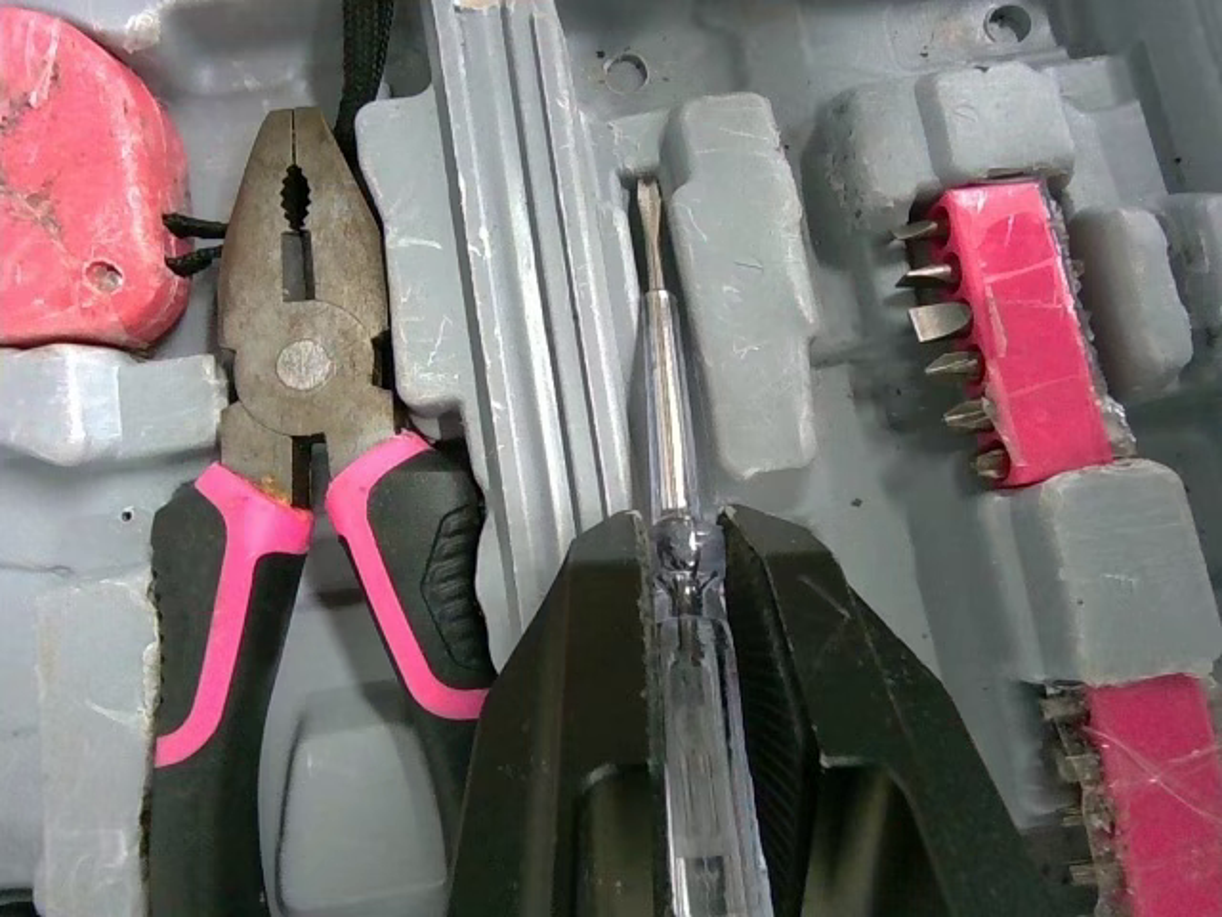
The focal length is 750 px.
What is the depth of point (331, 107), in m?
0.134
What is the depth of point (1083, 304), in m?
0.118
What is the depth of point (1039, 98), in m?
0.118
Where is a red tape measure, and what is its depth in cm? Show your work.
Location: (77, 172)
Endpoints: (98, 42), (98, 344)
Size in the image = 344 - 42 = 302 px
Physical size: about 5.0 cm
Depth = focal length * physical size / size in the image = 750 * 5.0 / 302 = 12.4 cm
